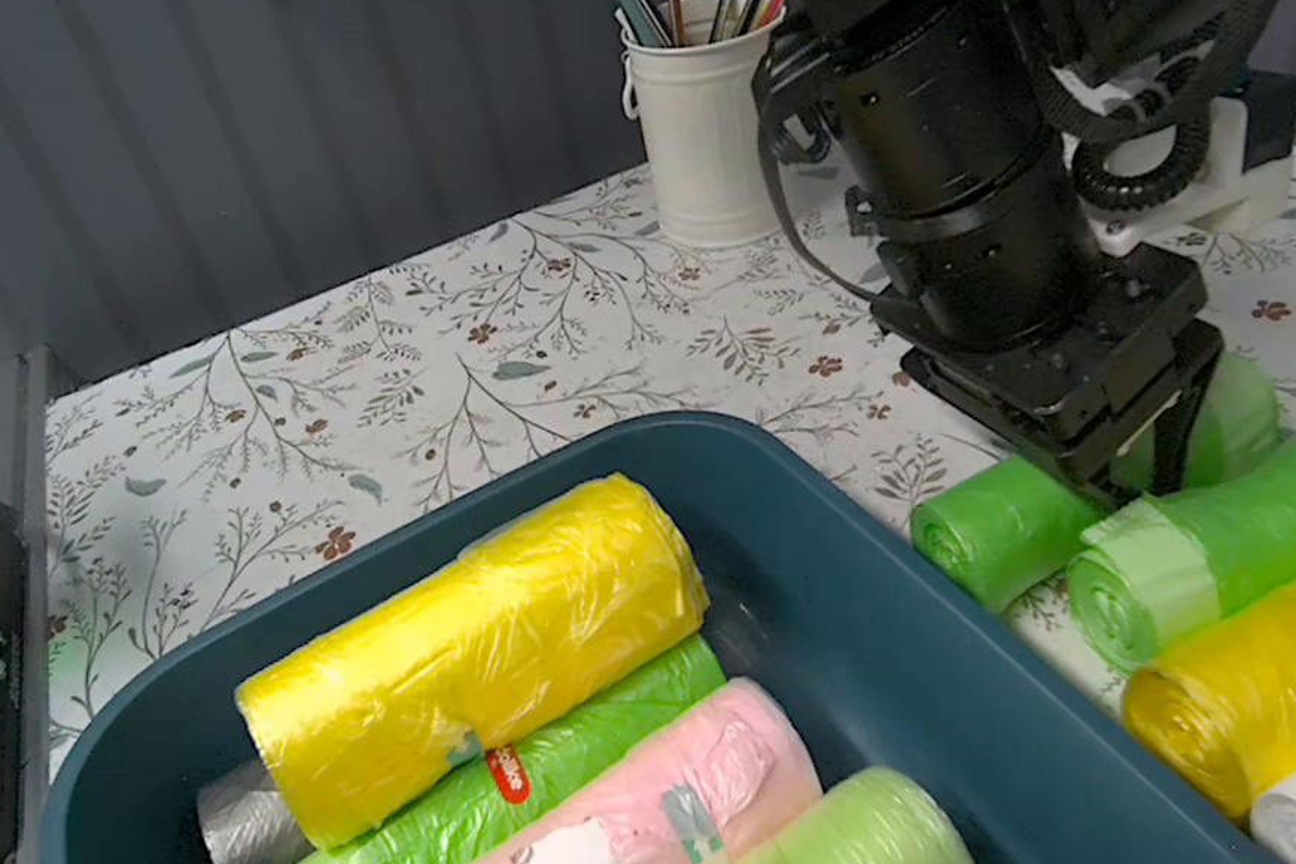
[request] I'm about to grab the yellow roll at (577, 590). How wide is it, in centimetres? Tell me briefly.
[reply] The yellow roll at (577, 590) has a width of 5.2 cm.
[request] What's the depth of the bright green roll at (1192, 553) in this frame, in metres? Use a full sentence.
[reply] The depth of the bright green roll at (1192, 553) is 0.319 m.
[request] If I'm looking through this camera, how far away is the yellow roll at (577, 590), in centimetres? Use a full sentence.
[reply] In camera coordinates, the yellow roll at (577, 590) has a depth of 29.9 cm.
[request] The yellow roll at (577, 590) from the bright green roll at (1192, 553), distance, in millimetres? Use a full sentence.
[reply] As the crow flies, the yellow roll at (577, 590) to the bright green roll at (1192, 553) is 195 mm.
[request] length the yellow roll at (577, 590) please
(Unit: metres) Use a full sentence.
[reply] The physical length of the yellow roll at (577, 590) comes to roughly 0.128 m.
